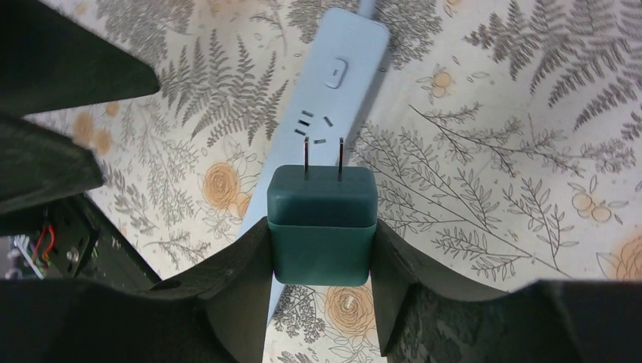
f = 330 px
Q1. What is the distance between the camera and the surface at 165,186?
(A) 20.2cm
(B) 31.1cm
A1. B

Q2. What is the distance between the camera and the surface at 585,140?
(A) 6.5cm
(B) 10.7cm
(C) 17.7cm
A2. C

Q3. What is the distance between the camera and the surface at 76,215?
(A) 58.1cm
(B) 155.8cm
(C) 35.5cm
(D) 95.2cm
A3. C

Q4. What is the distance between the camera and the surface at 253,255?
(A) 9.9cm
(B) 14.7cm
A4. A

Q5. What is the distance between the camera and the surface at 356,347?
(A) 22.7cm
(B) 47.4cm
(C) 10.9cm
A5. A

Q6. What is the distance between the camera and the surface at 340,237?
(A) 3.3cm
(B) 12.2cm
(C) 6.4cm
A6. B

